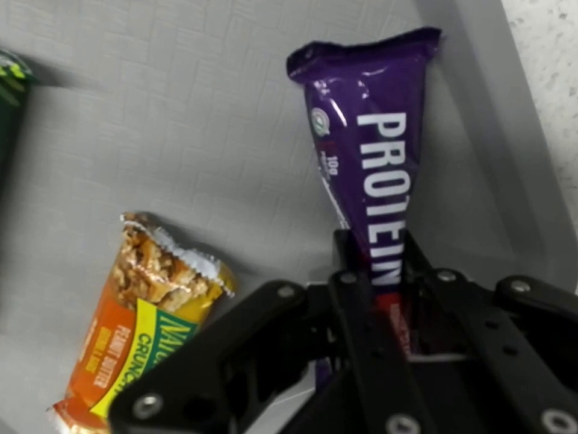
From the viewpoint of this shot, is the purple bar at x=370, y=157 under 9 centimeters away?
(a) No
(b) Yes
(a) No
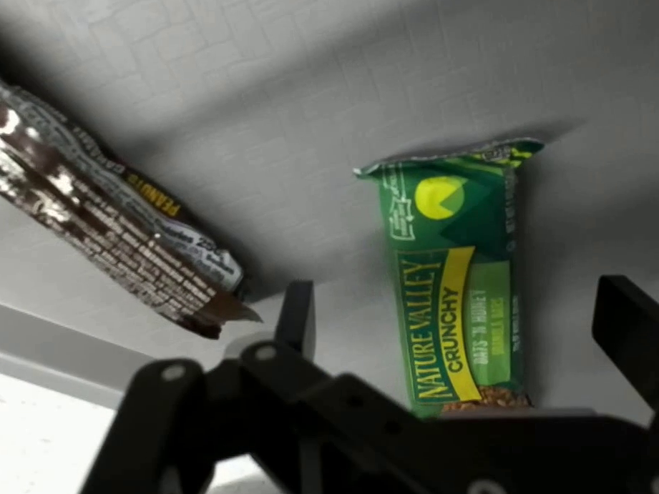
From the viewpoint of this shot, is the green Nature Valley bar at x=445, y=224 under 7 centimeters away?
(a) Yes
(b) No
(b) No
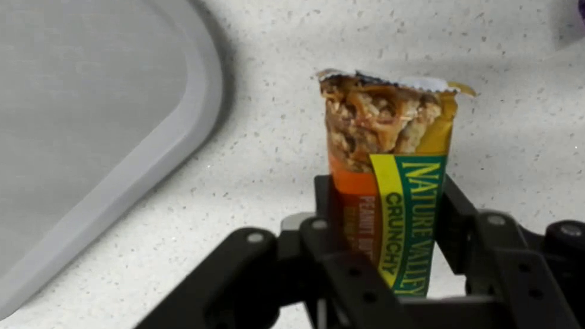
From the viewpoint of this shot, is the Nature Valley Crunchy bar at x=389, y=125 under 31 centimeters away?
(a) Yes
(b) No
(a) Yes
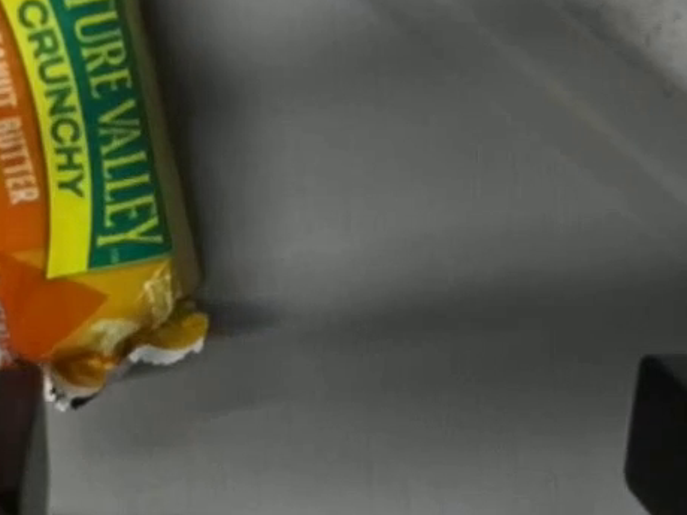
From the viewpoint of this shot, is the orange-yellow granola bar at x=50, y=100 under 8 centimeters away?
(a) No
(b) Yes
(a) No
